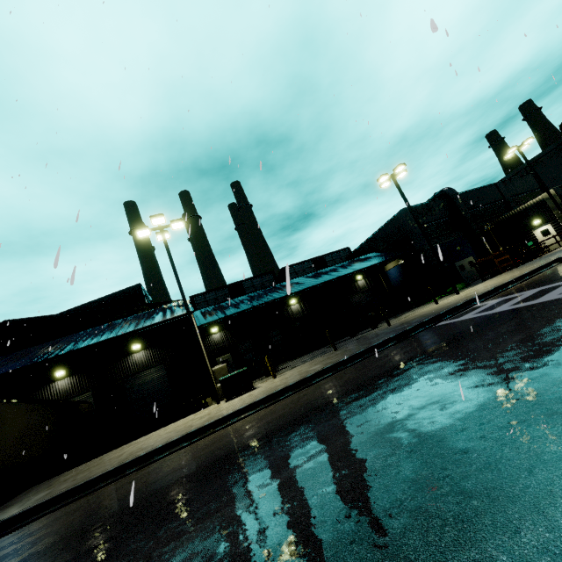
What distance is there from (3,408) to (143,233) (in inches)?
372

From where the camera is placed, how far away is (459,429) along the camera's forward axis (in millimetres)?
3221

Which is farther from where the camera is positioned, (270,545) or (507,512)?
(270,545)

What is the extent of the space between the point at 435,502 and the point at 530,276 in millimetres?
16778

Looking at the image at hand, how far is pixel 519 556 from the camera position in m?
1.64

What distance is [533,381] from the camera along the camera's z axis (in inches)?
143

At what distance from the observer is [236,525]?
3.17 meters

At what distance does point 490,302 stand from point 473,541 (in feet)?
40.7

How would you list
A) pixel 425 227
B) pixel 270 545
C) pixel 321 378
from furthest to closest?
1. pixel 425 227
2. pixel 321 378
3. pixel 270 545

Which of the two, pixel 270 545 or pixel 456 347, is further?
pixel 456 347

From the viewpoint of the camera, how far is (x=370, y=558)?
2.04 metres

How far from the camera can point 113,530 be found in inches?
175

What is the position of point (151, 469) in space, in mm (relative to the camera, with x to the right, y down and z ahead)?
(-3403, 4949, 7383)

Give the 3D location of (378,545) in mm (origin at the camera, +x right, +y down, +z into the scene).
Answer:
(732, 1998, 2121)

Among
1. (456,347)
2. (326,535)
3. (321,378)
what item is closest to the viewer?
(326,535)

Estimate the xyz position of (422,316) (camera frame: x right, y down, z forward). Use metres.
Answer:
(7.35, 1.84, 14.55)

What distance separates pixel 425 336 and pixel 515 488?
865cm

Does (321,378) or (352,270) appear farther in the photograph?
(352,270)

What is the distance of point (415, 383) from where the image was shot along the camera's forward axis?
546 cm

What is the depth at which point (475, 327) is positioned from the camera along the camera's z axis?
26.6 feet

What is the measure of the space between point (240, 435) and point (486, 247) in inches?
1351

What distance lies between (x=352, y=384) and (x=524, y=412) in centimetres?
474

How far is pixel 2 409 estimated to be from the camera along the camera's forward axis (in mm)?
11398
